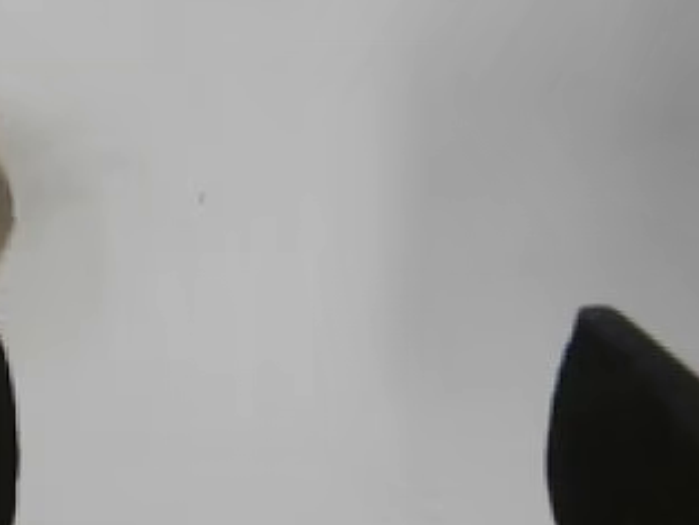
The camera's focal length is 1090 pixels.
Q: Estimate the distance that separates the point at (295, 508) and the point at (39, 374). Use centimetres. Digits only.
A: 8.8
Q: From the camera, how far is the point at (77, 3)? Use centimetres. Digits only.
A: 28.5
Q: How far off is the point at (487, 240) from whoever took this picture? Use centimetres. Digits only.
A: 31.0
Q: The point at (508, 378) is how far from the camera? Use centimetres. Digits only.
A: 32.6
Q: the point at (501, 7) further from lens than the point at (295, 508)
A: No
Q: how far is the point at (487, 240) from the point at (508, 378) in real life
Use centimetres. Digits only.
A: 4.4
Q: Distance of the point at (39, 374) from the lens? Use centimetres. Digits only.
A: 32.5
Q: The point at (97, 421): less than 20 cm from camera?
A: No
